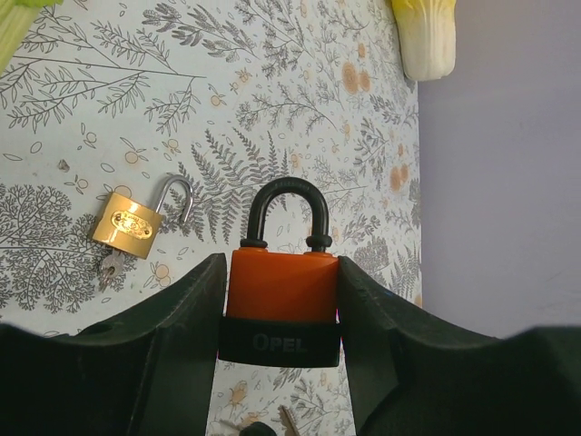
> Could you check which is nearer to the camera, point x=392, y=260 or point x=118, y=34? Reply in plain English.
Looks like point x=118, y=34.
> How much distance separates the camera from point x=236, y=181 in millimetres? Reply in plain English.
Depth: 301 mm.
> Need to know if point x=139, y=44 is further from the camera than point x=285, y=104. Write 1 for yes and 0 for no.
0
